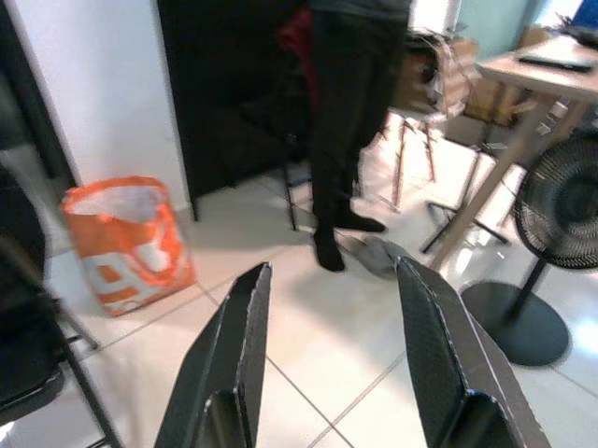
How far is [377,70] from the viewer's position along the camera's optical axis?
0.987 meters

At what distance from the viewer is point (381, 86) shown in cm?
102.8

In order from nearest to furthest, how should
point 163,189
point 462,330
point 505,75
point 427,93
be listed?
point 462,330 < point 505,75 < point 163,189 < point 427,93

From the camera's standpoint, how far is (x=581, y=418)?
88.4cm

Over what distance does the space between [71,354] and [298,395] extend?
1.682 feet

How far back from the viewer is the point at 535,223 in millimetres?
899

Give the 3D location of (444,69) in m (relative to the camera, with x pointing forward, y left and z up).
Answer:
(1.281, -0.480, 0.511)

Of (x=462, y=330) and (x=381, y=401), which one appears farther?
(x=381, y=401)

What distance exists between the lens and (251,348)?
8.2 centimetres

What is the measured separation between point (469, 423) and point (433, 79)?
141.3 cm

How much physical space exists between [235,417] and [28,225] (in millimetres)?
762

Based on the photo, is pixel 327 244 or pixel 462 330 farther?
pixel 327 244

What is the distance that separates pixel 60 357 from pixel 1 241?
9.12 inches

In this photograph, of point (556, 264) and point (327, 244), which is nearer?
point (556, 264)

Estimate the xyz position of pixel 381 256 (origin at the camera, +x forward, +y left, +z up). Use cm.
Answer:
(124.1, -25.9, -11.5)

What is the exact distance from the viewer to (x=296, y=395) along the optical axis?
0.896 metres

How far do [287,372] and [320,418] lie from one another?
0.438 ft

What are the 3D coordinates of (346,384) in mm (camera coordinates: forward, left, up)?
(922, -107, -397)

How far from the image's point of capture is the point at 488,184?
949mm

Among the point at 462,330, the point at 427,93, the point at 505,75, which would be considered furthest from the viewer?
the point at 427,93

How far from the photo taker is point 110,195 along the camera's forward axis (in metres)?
1.084

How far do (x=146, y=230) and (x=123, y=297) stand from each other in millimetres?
219

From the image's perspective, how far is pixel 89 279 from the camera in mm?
1008
